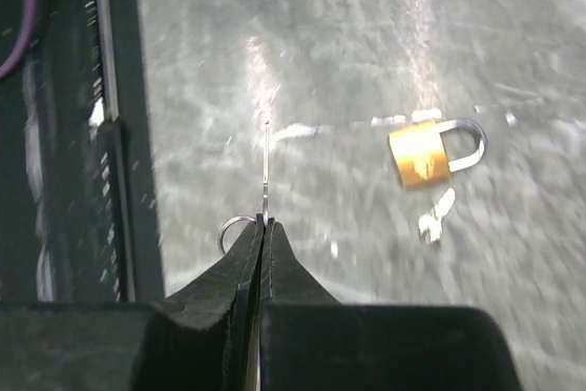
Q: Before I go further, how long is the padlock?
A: 5.8cm
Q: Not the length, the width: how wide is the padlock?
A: 3.6cm
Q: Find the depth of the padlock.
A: 26.6cm
